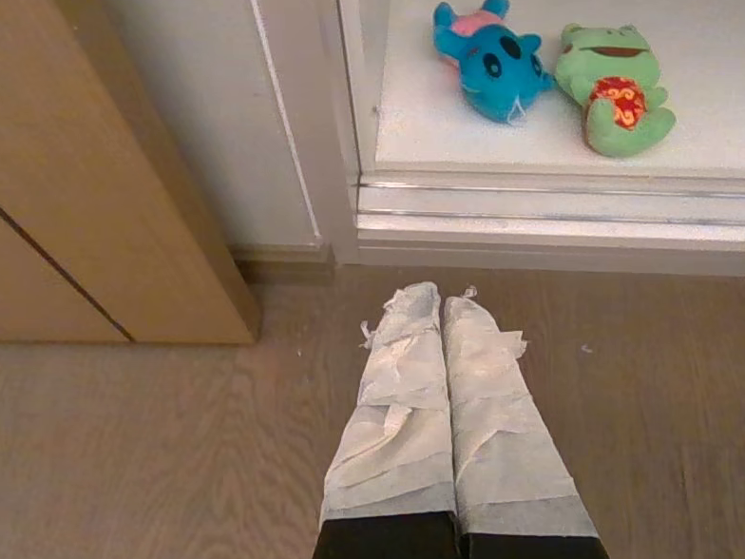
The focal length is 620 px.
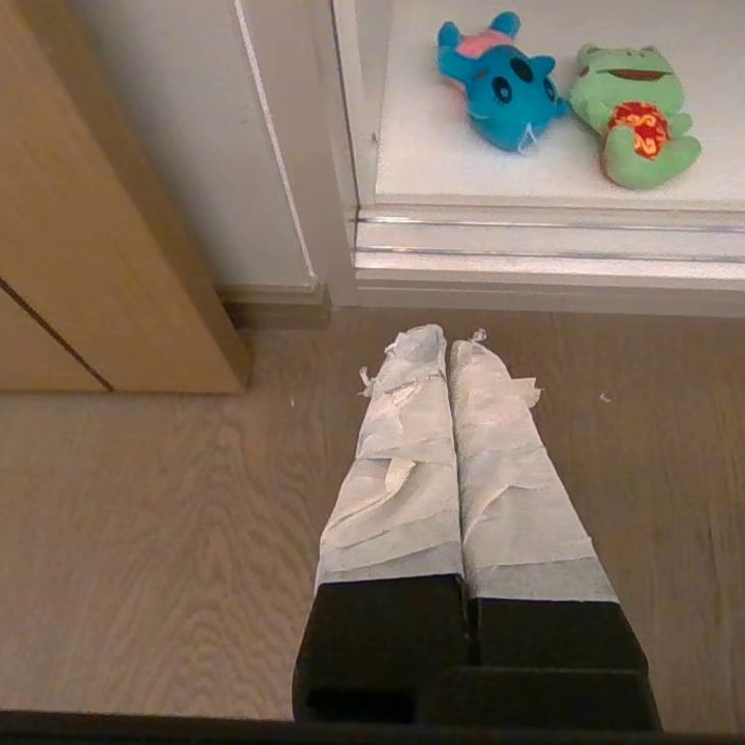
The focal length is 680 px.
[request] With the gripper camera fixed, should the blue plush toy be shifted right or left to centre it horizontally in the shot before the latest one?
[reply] left
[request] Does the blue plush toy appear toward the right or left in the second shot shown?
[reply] right
